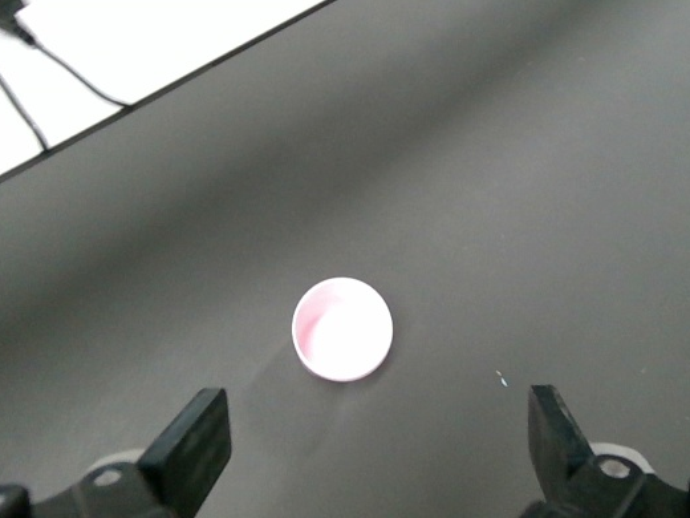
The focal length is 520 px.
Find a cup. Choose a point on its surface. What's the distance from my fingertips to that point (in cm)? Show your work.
Where the fingertips would meet: pixel (380, 420), depth ≈ 16.4 cm
Cup: pixel (343, 330), depth ≈ 45.9 cm
Ahead = object depth − fingertip depth = 45.9 − 16.4 = 29.5 cm
Right of the fingertips ≈ -5.2 cm
Down from the fingertips ≈ 3.1 cm
Distance = √(ahead² + right² + down²) = √(29.5² + (-5.2)² + 3.1²) = 30.1 cm
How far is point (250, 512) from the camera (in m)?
0.39
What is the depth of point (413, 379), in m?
0.47
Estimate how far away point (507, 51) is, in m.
0.66
